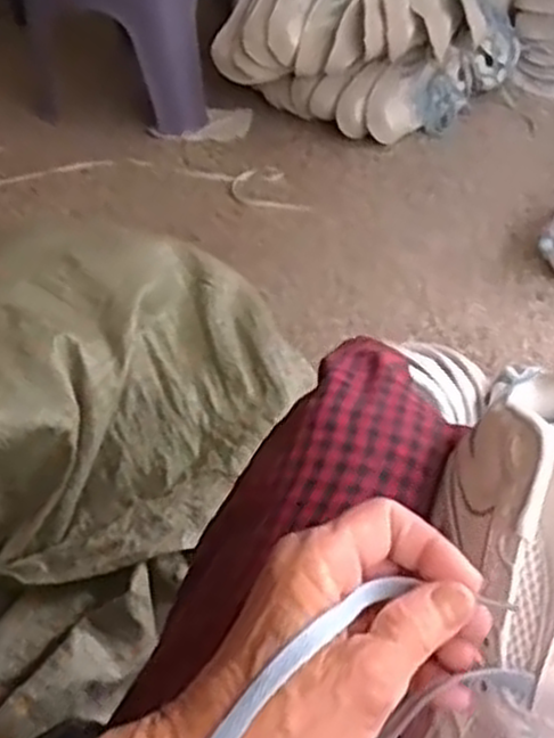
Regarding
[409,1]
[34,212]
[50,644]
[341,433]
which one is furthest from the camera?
[34,212]

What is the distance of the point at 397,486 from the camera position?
40.2 centimetres

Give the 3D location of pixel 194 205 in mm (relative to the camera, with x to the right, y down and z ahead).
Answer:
(-133, -264, 1397)

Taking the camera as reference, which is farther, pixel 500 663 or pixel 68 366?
pixel 68 366

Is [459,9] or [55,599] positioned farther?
[459,9]

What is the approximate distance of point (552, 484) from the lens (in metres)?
0.349

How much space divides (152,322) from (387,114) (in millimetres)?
777

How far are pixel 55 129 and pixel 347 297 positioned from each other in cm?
76.9

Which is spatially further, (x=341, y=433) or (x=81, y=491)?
(x=81, y=491)

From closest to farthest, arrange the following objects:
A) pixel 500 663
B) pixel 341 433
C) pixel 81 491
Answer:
pixel 500 663, pixel 341 433, pixel 81 491

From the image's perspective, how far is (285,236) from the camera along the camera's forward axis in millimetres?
1333

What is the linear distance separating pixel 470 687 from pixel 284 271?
0.950 m

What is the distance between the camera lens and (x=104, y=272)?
0.839 meters

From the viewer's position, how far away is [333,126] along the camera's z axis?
1.503 meters

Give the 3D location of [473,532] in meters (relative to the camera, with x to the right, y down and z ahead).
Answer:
(0.081, 0.067, 0.365)

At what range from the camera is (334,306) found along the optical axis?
1188 mm

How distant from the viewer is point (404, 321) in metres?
1.160

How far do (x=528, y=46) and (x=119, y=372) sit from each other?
1.103 metres

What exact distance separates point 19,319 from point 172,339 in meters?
0.156

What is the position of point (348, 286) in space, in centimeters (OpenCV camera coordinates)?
(10.1, -11.7, 122.4)

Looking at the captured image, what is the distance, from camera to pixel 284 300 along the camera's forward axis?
3.912 ft

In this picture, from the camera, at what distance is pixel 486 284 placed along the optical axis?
1204 mm

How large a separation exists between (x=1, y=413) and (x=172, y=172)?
84.2cm
